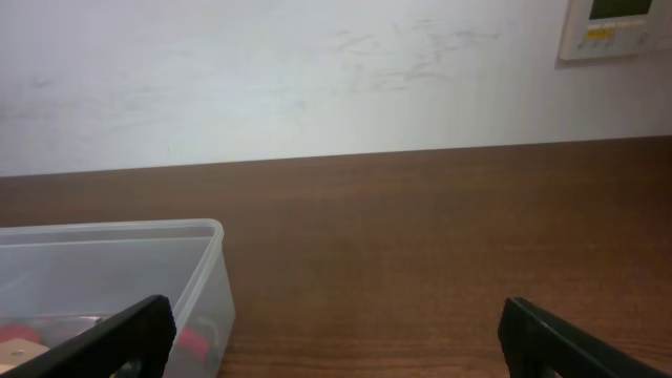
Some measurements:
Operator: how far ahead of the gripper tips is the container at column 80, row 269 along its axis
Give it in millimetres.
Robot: Approximately 177 mm.
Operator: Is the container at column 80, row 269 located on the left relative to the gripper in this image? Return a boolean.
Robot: True
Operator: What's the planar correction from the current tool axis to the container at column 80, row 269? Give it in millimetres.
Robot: 233 mm left, then 126 mm down.
